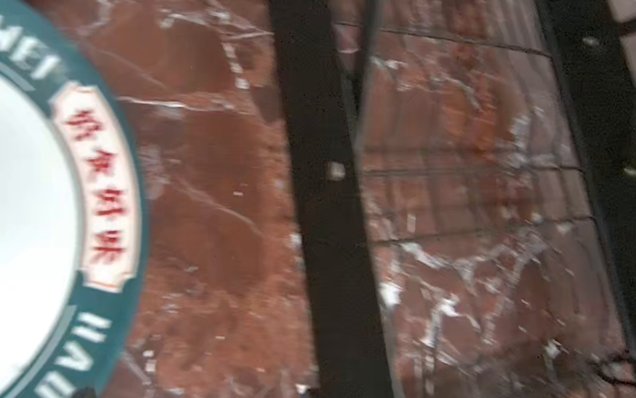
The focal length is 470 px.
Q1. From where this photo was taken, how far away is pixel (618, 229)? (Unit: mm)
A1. 415 millimetres.

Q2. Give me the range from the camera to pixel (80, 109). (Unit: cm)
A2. 19.1 centimetres.

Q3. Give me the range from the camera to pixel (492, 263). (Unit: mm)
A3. 374 millimetres.

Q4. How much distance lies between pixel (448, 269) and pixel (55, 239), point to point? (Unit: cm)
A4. 25.3 centimetres.

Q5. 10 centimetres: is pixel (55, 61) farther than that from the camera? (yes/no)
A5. Yes.

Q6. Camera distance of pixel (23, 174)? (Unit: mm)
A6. 181 millimetres.

